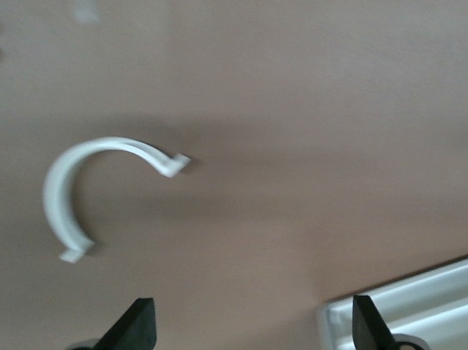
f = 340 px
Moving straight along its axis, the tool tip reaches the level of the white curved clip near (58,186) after 23.3 centimeters.
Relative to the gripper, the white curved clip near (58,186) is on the left.
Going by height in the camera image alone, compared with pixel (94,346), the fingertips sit higher.
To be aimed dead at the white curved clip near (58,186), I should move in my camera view up.
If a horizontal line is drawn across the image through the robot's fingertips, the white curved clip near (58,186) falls above it.
